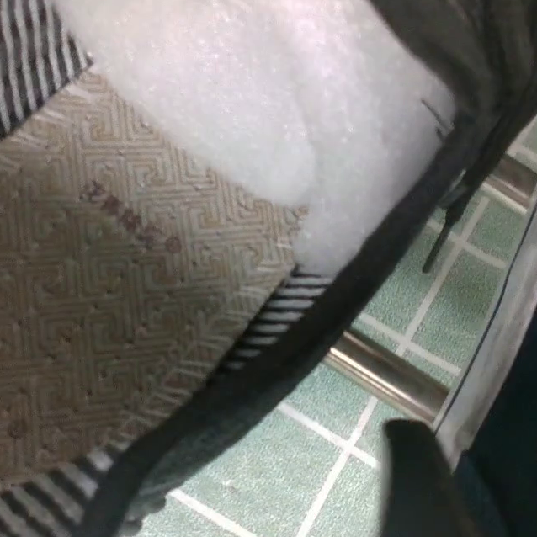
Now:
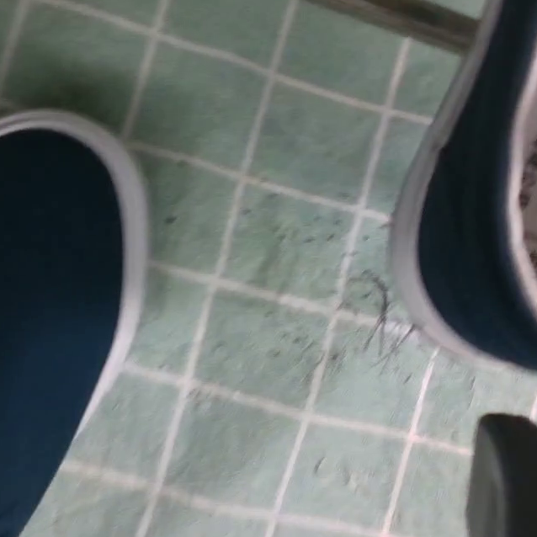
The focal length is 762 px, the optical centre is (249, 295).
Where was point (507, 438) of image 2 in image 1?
on the gripper
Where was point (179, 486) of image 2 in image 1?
out of view
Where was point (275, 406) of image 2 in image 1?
out of view
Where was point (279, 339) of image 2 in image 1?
out of view
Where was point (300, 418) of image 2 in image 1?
out of view
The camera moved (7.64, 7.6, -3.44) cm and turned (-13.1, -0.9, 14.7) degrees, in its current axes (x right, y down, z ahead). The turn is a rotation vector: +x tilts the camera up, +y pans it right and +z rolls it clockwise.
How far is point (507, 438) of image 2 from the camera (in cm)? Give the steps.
Match in image 1: it moves with the camera, so can't triangulate
Estimated depth: about 10.1 cm
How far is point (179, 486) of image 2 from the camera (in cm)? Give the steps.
Match in image 1: out of view, so can't triangulate
Estimated depth: about 28.9 cm
